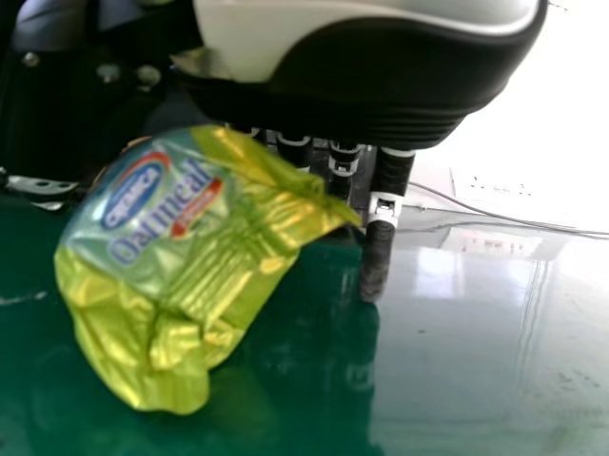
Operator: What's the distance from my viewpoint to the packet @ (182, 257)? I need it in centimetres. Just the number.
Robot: 6.5
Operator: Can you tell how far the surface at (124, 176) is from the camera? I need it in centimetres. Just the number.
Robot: 6.1
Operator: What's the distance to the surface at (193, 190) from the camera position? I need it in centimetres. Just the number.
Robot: 6.5
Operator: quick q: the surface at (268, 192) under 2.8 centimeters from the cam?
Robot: no
